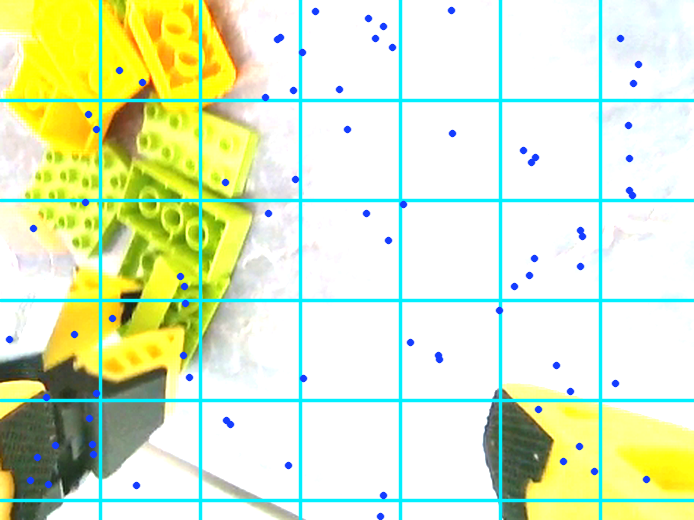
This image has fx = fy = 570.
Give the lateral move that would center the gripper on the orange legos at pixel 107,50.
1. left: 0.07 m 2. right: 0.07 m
1.
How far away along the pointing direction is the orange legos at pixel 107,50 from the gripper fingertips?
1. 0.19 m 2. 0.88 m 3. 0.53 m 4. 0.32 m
1.
